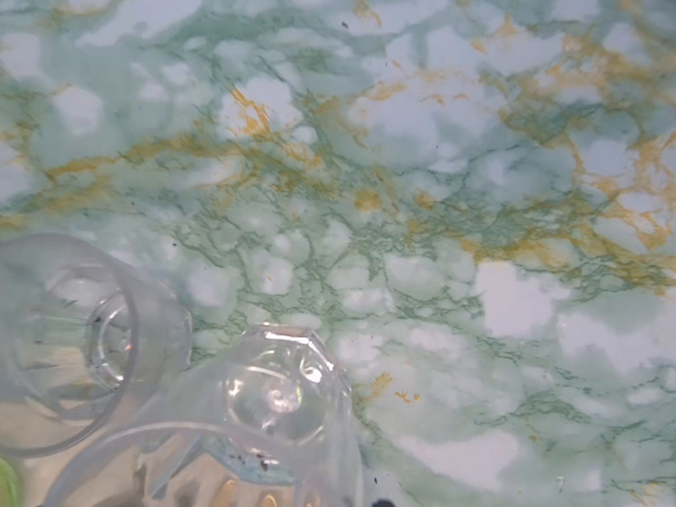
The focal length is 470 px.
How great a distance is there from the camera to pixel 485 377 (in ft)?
0.874

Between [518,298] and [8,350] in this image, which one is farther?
[518,298]

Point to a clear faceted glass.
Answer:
(224, 435)

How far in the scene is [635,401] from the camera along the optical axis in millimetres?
260

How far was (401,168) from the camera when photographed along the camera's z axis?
0.289 metres

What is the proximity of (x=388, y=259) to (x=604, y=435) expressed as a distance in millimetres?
151

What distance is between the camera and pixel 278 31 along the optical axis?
0.308m

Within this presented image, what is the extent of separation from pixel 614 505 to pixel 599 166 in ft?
0.598

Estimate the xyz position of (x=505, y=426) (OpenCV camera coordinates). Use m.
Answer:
(0.095, 0.092, 0.262)

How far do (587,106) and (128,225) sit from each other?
290mm

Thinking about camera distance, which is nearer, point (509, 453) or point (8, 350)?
point (8, 350)

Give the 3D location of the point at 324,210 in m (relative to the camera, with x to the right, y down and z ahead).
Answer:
(-0.007, -0.025, 0.287)

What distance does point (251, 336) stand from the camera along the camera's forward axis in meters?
0.277

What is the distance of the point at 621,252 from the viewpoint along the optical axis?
27.3 cm

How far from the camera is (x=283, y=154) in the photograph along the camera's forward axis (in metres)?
0.294

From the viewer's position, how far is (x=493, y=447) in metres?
0.260

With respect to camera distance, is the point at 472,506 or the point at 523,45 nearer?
the point at 472,506

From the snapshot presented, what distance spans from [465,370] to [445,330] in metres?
0.024
